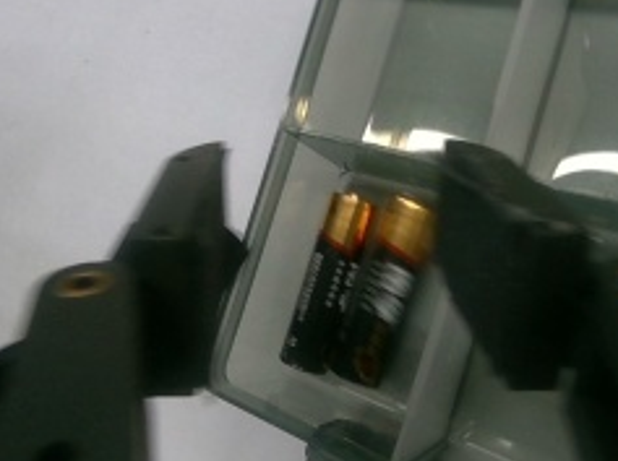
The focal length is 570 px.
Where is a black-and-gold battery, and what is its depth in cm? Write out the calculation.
Location: (332, 266)
Endpoints: (301, 369), (356, 192)
Apparent size = sqrt((356 - 301)**2 + (369 - 192)**2) = 185 px
True size ~ 5.0 cm
Depth = focal length * true size / apparent size = 570 * 5.0 / 185 = 15.4 cm
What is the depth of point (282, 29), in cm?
19.1
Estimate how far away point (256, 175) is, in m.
0.185
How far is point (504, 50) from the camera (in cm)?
15.5
